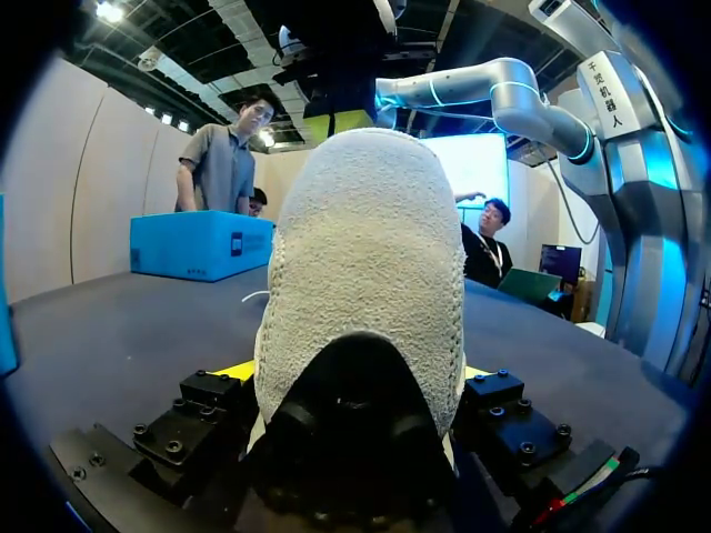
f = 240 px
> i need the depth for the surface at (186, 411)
Around 4.9 cm.
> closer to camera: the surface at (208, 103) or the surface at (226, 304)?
The closer one is the surface at (226, 304).
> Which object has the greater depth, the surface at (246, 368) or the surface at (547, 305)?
The more distant is the surface at (547, 305).
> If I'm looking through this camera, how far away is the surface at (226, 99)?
321.8 cm from the camera.
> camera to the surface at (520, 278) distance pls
Estimated at 81.9 cm.
